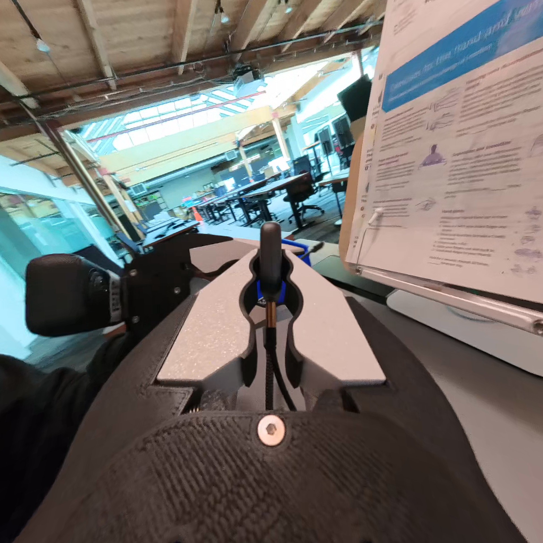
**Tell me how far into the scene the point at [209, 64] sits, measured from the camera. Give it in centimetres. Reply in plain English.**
From the viewpoint of this photo, the point at [209, 64] is 468.4 centimetres away.

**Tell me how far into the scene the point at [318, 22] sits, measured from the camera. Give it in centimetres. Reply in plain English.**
From the viewpoint of this photo, the point at [318, 22] is 498.9 centimetres away.

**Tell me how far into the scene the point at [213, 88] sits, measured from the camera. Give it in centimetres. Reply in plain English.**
From the viewpoint of this photo, the point at [213, 88] is 488.3 centimetres away.

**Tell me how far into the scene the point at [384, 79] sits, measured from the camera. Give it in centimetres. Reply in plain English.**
From the viewpoint of this photo, the point at [384, 79] is 32.4 centimetres away.

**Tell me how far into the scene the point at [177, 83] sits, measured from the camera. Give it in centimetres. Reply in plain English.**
From the viewpoint of this photo, the point at [177, 83] is 445.3 centimetres away.

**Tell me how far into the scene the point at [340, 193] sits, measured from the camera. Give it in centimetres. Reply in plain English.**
From the viewpoint of this photo, the point at [340, 193] is 499.0 centimetres away.

